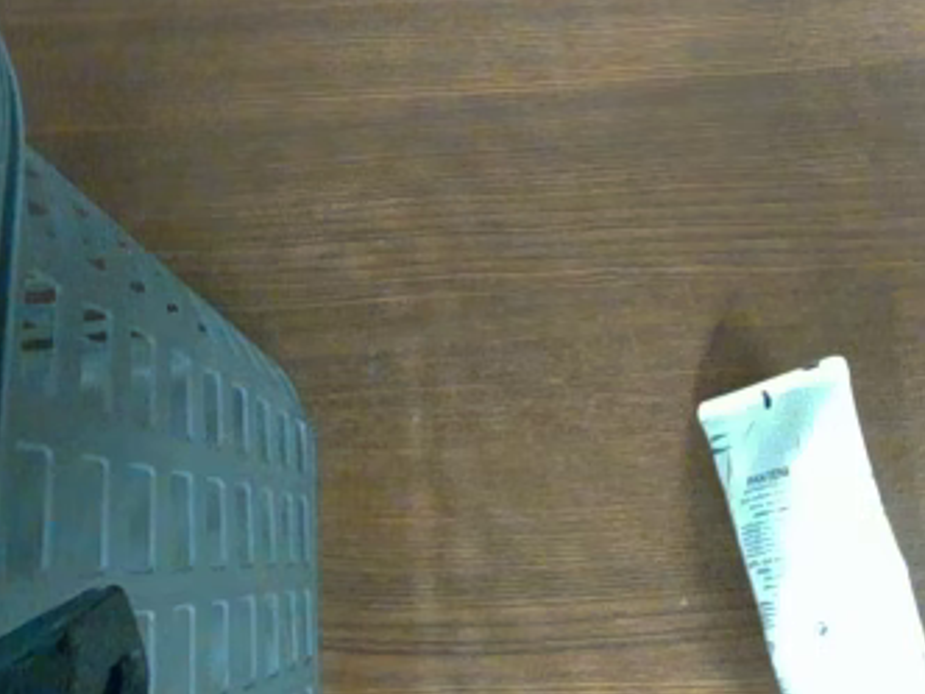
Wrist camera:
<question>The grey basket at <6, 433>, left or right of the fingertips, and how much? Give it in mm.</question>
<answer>97 mm left</answer>
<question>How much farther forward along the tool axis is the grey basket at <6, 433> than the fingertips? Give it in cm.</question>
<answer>5.4 cm</answer>
